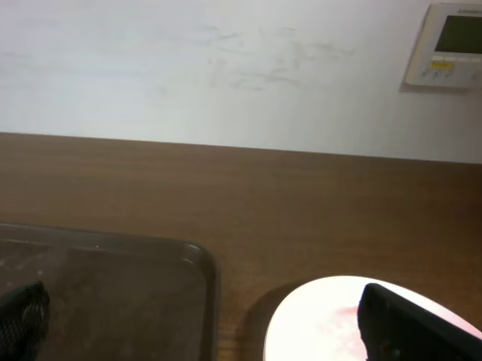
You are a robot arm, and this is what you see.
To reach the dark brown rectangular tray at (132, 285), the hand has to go left.
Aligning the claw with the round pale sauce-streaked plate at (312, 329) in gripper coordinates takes 9.4 cm to the right and 16.1 cm down.
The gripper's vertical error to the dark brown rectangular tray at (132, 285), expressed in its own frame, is 15.3 cm down.
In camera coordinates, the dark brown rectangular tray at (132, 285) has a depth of 31.5 cm.
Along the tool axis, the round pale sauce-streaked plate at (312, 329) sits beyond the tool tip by 12.8 cm.
